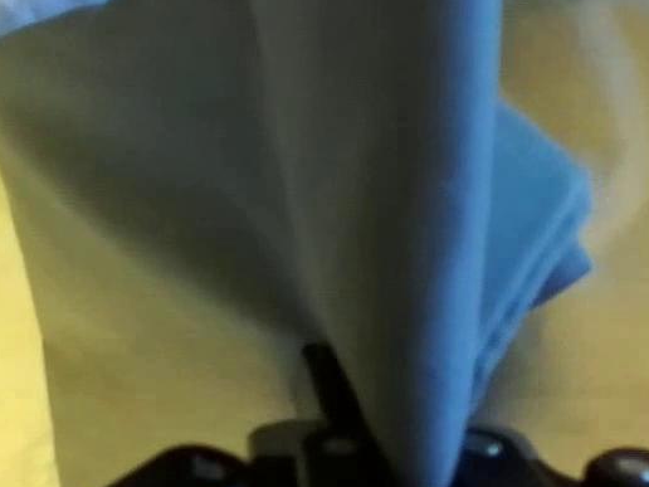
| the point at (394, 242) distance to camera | 13.6 cm |
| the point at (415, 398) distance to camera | 13.3 cm |
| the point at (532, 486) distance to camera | 12.1 cm |
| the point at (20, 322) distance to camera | 29.6 cm |
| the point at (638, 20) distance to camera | 26.5 cm |
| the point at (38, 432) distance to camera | 31.4 cm |
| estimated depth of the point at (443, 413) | 13.3 cm |
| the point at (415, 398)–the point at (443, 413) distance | 0.4 cm |
